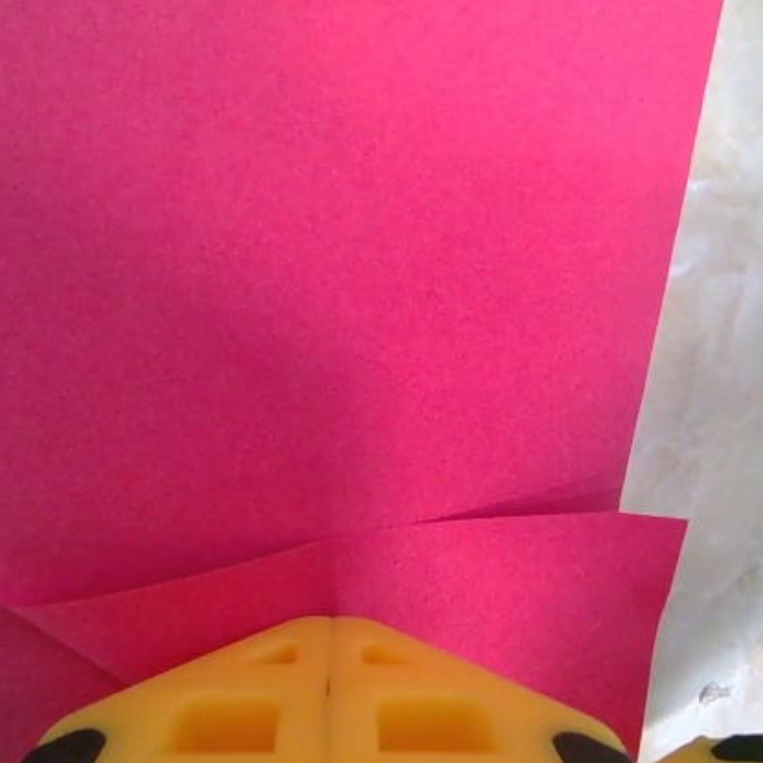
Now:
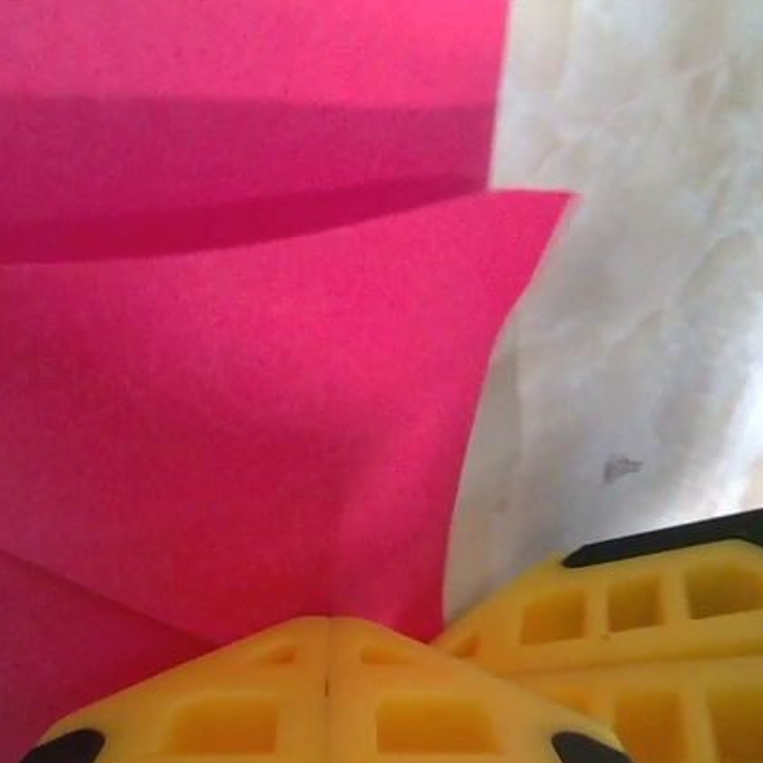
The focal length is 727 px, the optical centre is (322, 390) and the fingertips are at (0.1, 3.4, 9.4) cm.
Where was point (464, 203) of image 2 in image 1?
[598, 517]
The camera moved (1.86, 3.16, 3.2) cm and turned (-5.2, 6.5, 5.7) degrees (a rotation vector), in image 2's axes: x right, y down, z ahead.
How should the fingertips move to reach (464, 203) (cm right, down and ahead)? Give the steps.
Same point in image 1: (598, 517)
Lens distortion: small
Corrected for the turn = (598, 517) rotated by (5.2, -6.5, -5.7) degrees = (512, 424)
Parallax in y = 424 - 203 = 221 px
Pixels from centre = 424 - 390 = 34 px
Depth = (focal length * move down - pixels from centre * move ahead) / parallax = (727 * 3.16 - 34 * 3.2) / 221 = (2297.32 - 108.8) / 221 = 2188.52 / 221 = 9.9 cm
Right of the camera = (x - centre x) * depth / focal length = (464 - 322) * 9.9 / 727 = 1.9 cm
Down from the camera = (y - centre y) * depth / focal length = (203 - 390) * 9.9 / 727 = -2.5 cm
From the fingertips = (right, down, depth) - fingertips = (1.9, -2.5, 9.9) - (0.1, 3.4, 9.4) = (1.8, -5.9, 0.5) cm
Between the fingers? no
